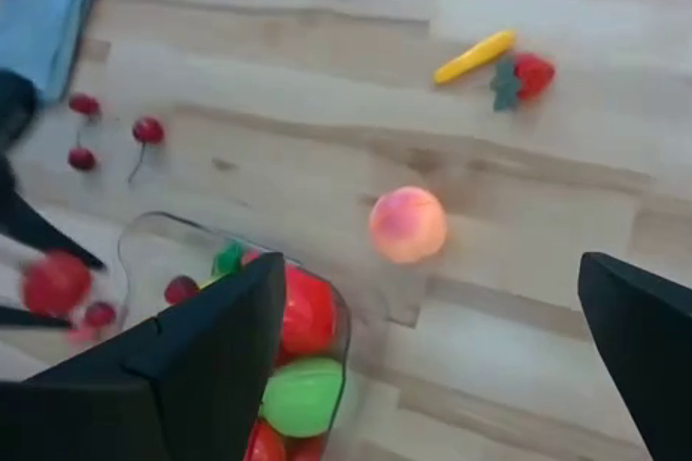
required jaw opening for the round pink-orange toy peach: 5.1 cm.
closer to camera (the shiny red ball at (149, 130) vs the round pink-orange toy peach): The round pink-orange toy peach.
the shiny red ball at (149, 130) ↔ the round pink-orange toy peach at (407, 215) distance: 26.1 cm.
